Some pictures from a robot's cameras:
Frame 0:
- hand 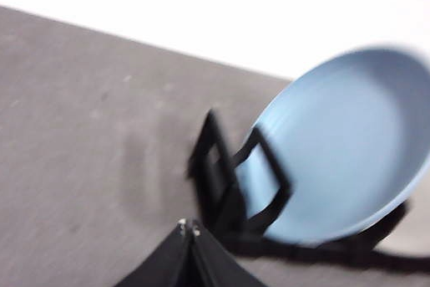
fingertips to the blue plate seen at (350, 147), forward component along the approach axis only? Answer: 21.8 cm
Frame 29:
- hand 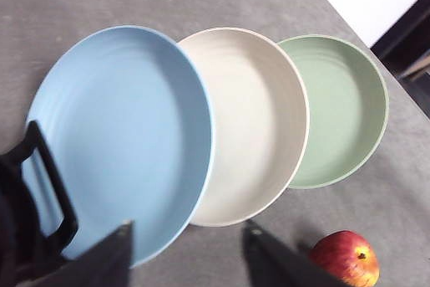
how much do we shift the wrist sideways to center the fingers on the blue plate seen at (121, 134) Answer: 6.0 cm left
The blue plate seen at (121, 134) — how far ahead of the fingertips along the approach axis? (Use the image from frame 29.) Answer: 20.8 cm
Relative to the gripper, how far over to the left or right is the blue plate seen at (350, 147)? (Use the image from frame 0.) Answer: 14.9 cm right
